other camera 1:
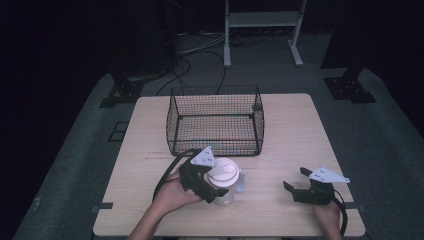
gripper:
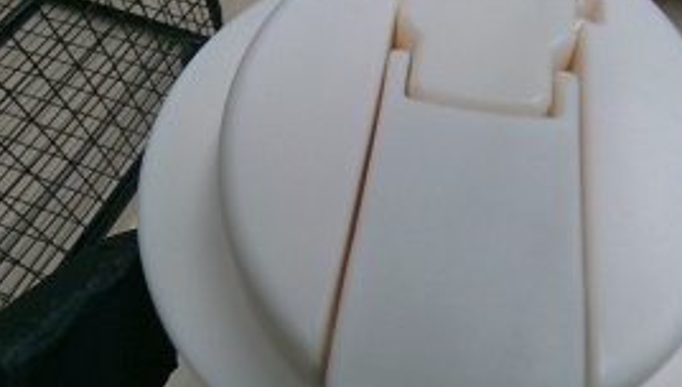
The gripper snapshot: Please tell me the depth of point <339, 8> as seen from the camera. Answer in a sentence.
Point <339, 8> has a depth from the camera of 6.7 cm.

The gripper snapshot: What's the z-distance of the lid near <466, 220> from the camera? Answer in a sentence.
The lid near <466, 220> has a depth from the camera of 5.1 cm.

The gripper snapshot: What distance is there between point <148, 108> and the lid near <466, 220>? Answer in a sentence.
As the crow flies, point <148, 108> to the lid near <466, 220> is 27.1 cm.

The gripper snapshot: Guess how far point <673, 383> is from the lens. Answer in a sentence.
The estimated depth of point <673, 383> from the camera is 5.0 cm.

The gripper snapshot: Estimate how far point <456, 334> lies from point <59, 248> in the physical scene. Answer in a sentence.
Between point <59, 248> and point <456, 334>, the distance is 24.7 cm.

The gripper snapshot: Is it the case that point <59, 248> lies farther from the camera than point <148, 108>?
Nope.

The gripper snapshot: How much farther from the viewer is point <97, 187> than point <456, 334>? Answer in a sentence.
The additional distance from the camera to point <97, 187>, beyond point <456, 334>, is 22.7 cm.

